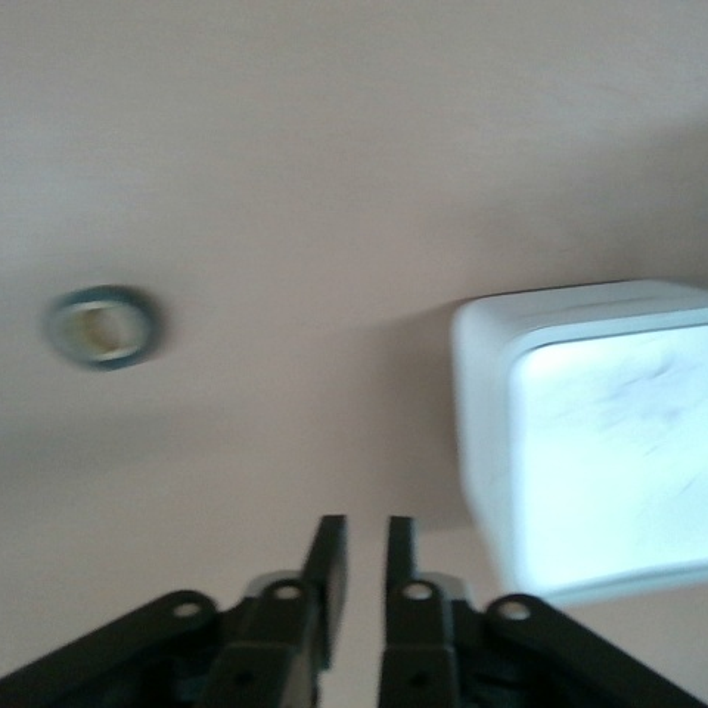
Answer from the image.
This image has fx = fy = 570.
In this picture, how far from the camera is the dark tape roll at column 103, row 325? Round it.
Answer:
That's 34 centimeters.
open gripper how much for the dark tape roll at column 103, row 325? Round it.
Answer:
Just about 7 centimeters.
